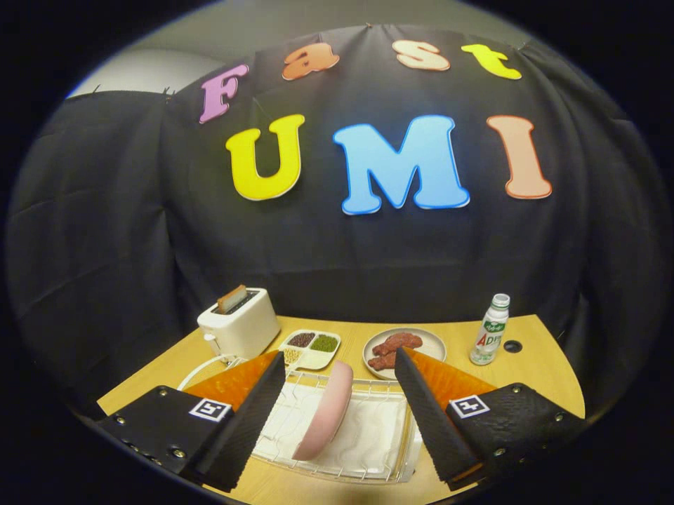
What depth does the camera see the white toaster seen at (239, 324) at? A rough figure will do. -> ~510 mm
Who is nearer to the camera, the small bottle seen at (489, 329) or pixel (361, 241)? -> The small bottle seen at (489, 329)
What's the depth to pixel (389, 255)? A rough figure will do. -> ~664 mm
